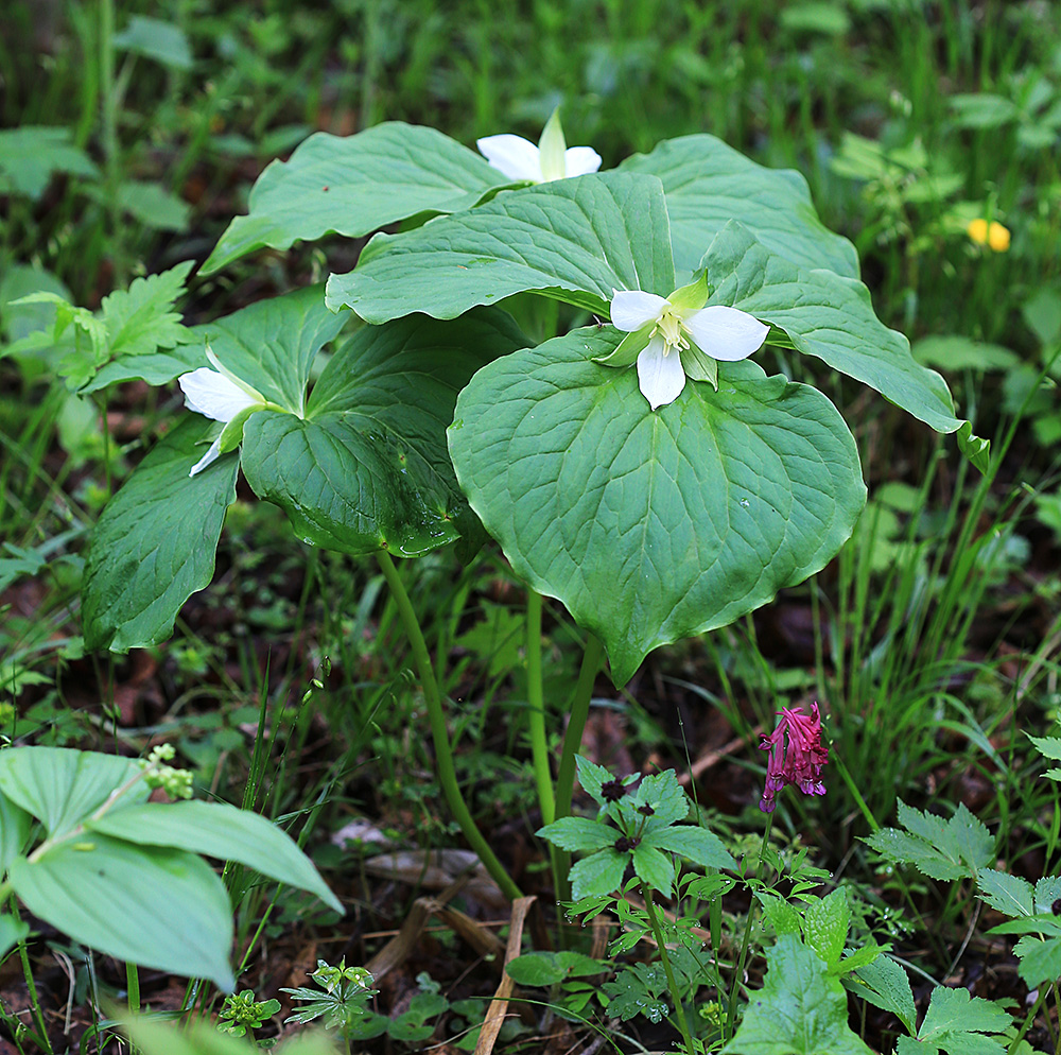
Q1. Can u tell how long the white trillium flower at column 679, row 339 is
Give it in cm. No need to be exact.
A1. about 6 cm

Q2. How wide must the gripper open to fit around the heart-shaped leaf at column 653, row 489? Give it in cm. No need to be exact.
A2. about 14 cm

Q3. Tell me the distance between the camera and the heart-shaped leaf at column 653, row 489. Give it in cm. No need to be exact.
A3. about 52 cm

